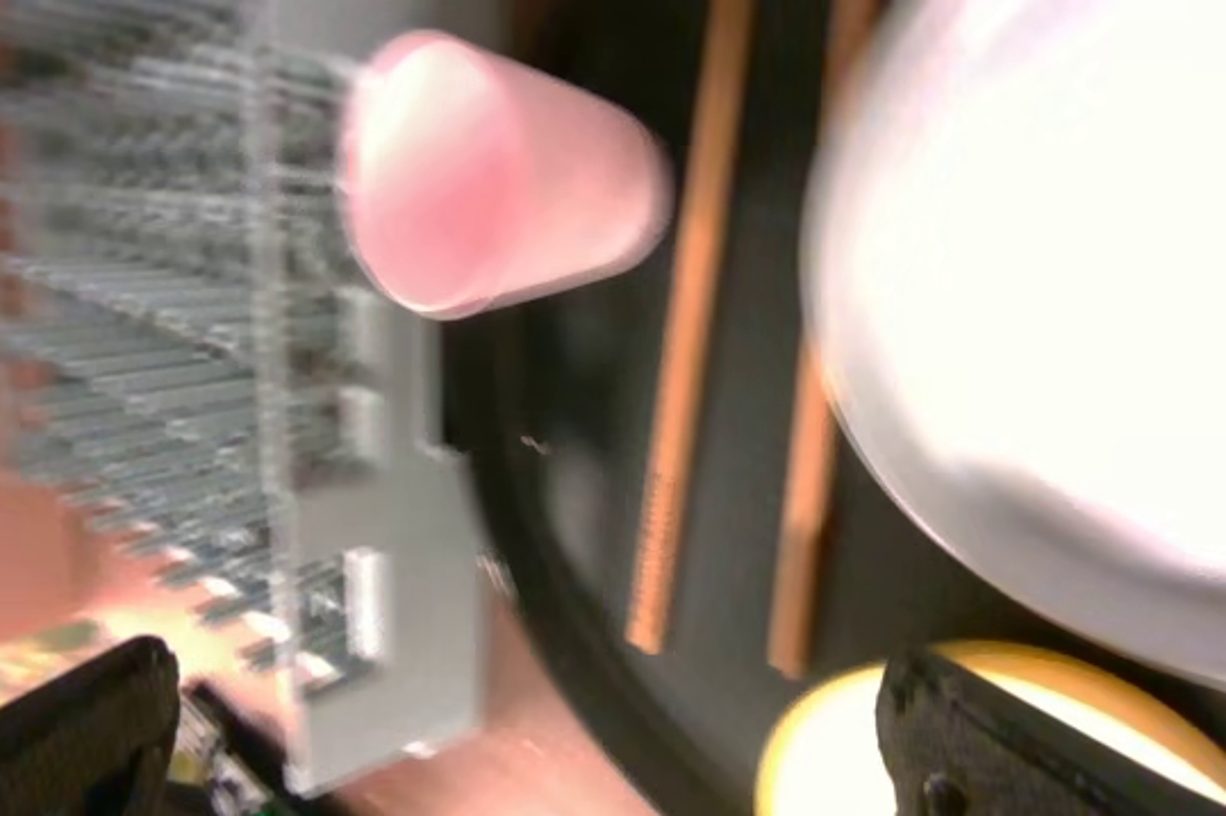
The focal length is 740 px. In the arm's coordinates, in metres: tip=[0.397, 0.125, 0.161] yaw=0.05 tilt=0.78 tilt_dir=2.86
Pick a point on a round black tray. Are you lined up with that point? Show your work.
Round black tray: pixel (553, 360)
Spot straight below the gripper: (897, 459)
Gap right in the picture ≈ -0.139 m
Gap up in the picture ≈ 0.013 m
Picture right, in the arm's axes = (cos(yaw), sin(yaw)) = (cos(0.05), sin(0.05)) = (0.999, 0.050)
Picture up, in the arm's axes = (-sin(yaw), cos(yaw)) = (-0.050, 0.999)
Move = gap right · picture right + gap up · picture up = -0.139 · (0.999, 0.050) + 0.013 · (-0.050, 0.999) = (-0.140, 0.006) m
New position = tip + move = (0.397, 0.125) + (-0.140, 0.006) = (0.257, 0.131) m
Distance to move = √((-0.140)² + 0.006²) = 0.140 m
Lined up (within 0.02 m)? 0.140 ≥ 0.02, so no
